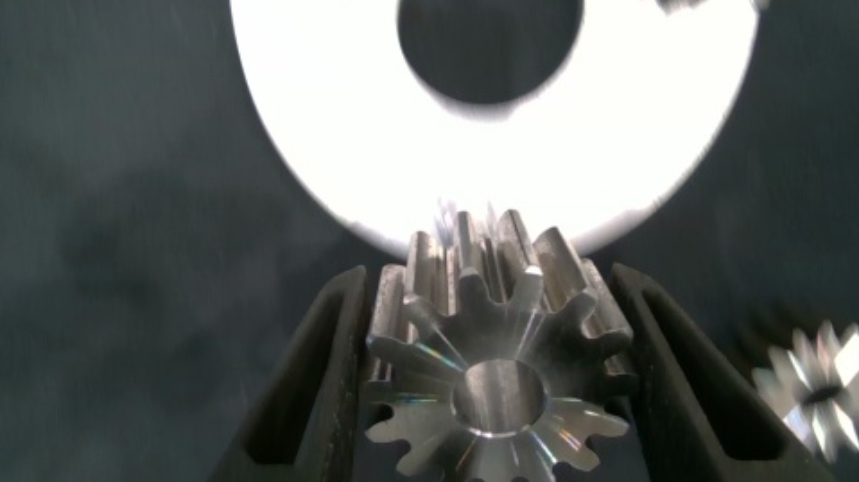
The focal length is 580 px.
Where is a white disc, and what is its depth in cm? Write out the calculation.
Pixel: (354, 160)
Opposite edges: (262, 120), (723, 120)
Apparent span = 723 - 262 = 461 px
Actual span ≈ 13.1 cm
Distance = focal length · actual span / apparent span = 580 · 13.1 / 461 = 16.5 cm
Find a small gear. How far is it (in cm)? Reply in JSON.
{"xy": [827, 387], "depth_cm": 17.4}
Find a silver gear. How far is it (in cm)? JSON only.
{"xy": [497, 377], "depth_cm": 10.4}
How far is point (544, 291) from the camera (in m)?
0.101
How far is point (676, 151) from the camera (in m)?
0.167
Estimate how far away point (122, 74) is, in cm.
16.8
